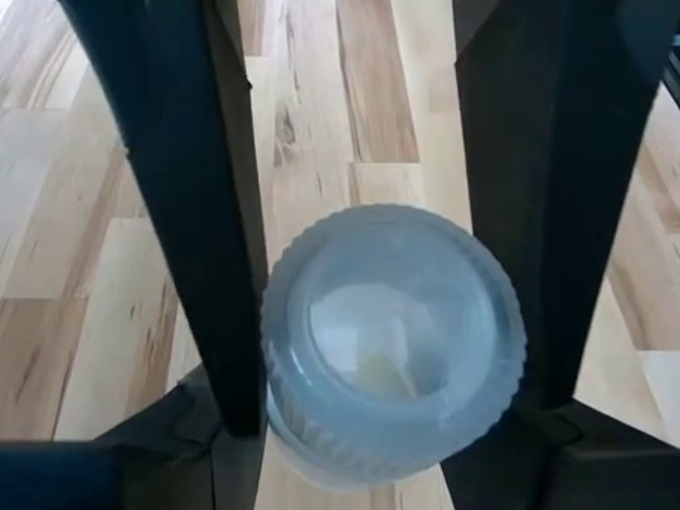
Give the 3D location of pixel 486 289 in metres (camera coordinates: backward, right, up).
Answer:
(-0.069, 0.020, -0.005)

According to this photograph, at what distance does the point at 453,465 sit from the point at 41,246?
241mm

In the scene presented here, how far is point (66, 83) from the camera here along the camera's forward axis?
314 millimetres

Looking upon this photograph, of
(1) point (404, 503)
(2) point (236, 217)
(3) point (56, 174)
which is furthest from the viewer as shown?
(3) point (56, 174)

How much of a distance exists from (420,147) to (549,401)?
25.0 centimetres

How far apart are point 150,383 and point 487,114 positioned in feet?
0.622

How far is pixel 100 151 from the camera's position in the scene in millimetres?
282

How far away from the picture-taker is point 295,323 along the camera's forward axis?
0.070 metres

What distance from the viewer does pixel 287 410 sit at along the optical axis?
72 mm

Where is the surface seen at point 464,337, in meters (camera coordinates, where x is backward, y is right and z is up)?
(-0.069, 0.017, -0.012)

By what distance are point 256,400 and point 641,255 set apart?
0.264m

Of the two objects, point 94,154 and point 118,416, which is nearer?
point 118,416

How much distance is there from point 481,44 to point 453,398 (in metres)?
0.052

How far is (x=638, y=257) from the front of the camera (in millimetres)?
267

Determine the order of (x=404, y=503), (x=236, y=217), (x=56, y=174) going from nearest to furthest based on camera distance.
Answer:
1. (x=236, y=217)
2. (x=404, y=503)
3. (x=56, y=174)

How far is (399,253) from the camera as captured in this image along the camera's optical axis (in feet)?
0.238

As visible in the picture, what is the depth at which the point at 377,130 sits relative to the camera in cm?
30.7

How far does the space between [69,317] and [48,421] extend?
4.9 centimetres

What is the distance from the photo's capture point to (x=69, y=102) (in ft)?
0.996

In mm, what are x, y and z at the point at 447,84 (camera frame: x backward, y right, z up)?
(-336, 73, 116)

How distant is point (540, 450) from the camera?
0.203ft

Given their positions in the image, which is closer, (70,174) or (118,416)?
(118,416)

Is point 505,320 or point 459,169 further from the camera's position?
point 459,169
